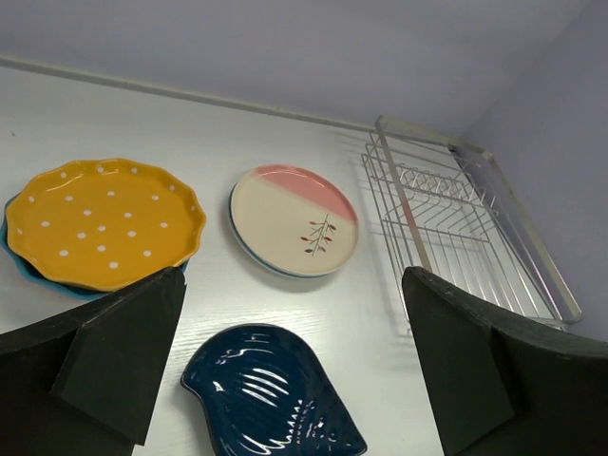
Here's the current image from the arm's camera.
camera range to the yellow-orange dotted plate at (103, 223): 0.413 m.
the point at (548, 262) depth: 0.758 m.
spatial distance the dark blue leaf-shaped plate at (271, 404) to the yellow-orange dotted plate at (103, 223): 0.271 m.
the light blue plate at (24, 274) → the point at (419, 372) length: 0.490 m.
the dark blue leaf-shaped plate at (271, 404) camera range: 0.392 m.
